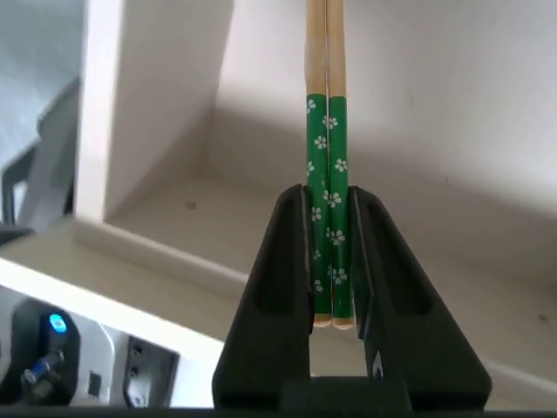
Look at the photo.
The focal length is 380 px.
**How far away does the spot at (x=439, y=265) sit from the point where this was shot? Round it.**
0.29 meters

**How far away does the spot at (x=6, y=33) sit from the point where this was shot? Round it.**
0.72 meters

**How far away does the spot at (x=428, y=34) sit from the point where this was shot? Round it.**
0.28 meters

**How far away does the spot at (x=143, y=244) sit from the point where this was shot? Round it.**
0.22 meters

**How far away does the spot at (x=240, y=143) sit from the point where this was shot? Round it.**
0.33 meters

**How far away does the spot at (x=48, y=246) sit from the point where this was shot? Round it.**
0.21 meters

